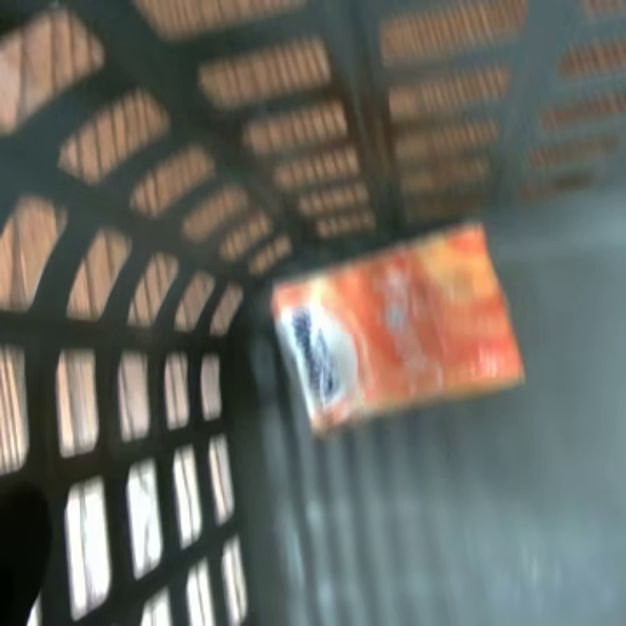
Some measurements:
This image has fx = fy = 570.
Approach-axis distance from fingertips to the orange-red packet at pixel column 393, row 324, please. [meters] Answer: 0.093 m
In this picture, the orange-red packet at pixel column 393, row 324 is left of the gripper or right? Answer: right
